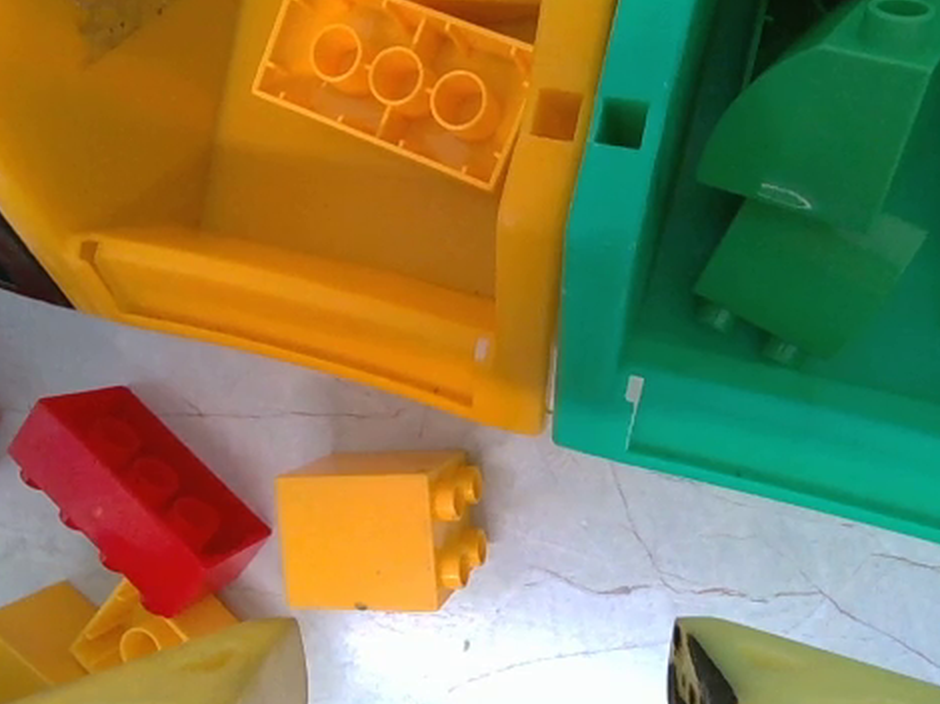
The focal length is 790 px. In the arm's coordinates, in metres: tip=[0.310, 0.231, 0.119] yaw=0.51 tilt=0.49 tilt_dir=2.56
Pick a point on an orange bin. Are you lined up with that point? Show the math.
Orange bin: at (103, 13)
Going straight down, the gripper lands at: (587, 493)
Error right in the image ≈ -0.094 m
Error up in the image ≈ 0.108 m
Image right, in the arm's axes = (cos(yaw), sin(yaw)) = (cos(0.51), sin(0.51)) = (0.873, 0.488)
Image up, in the arm's axes = (-sin(yaw), cos(yaw)) = (-0.488, 0.873)
Move = error right * image right + error up * image up = -0.094 * (0.873, 0.488) + 0.108 * (-0.488, 0.873) = (-0.135, 0.048) m
Target = tip + move = (0.310, 0.231) + (-0.135, 0.048) = (0.175, 0.279) m
Length of the move = sqrt((-0.135)^2 + 0.048^2) = 0.143 m
Lined up (within 0.02 m)? 0.143 >= 0.02, so no
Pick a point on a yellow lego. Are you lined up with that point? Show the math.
Yellow lego: at (377, 533)
Going straight down, the gripper lands at: (587, 493)
Error right in the image ≈ -0.044 m
Error up in the image ≈ -0.005 m
Image right, in the arm's axes = (cos(yaw), sin(yaw)) = (cos(0.51), sin(0.51)) = (0.873, 0.488)
Image up, in the arm's axes = (-sin(yaw), cos(yaw)) = (-0.488, 0.873)
Move = error right * image right + error up * image up = -0.044 * (0.873, 0.488) + (-0.005) * (-0.488, 0.873) = (-0.036, -0.026) m
Target = tip + move = (0.310, 0.231) + (-0.036, -0.026) = (0.274, 0.205) m
Length of the move = sqrt((-0.036)^2 + (-0.026)^2) = 0.044 m
Lined up (within 0.02 m)? 0.044 >= 0.02, so no
